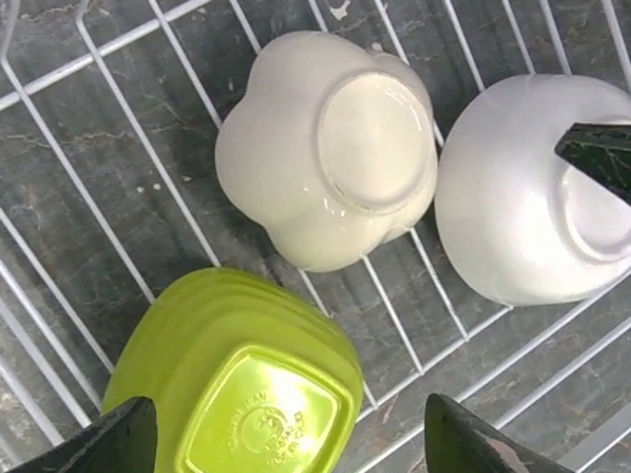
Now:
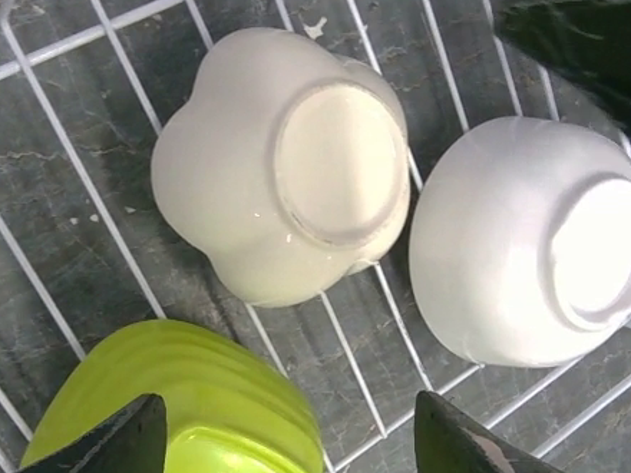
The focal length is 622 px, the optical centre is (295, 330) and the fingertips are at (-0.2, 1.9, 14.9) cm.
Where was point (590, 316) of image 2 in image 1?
[607, 248]
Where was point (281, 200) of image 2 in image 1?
[325, 175]
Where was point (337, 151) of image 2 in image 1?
[371, 130]
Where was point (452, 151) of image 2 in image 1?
[469, 111]
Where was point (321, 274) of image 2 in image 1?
[362, 239]
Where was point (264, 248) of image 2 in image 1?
[311, 218]
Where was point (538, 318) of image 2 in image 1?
[556, 255]
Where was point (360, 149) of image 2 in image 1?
[390, 128]
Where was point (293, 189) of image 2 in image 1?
[335, 166]
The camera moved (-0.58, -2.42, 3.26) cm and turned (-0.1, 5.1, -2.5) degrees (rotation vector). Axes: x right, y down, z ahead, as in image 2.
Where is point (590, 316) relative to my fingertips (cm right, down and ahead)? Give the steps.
Same point in image 1: (607, 248)
Lens distortion: small
Without the rotation = (607, 248) rotated by (0.1, -5.1, 2.5) degrees = (544, 262)
Shift in y = 262 - 316 = -54 px
Pixels from centre = 262 - 330 = -68 px
Depth = (focal length · move down - pixels from centre · move ahead) / shift = (622 · (-2.42) - (-68) · 3.26) / (-54) = (-1505.24 - (-221.68)) / (-54) = -1283.56 / (-54) = 23.8 cm
Right of the camera = (x - centre x) · depth / focal length = (590 - 295) · 23.8 / 622 = 11.3 cm
Down from the camera = (y - centre y) · depth / focal length = (316 - 330) · 23.8 / 622 = -0.5 cm
Offset = (right, down, depth) - fingertips = (11.3, -0.5, 23.8) - (-0.2, 1.9, 14.9) = (11.5, -2.4, 8.9) cm
Between the fingers? no
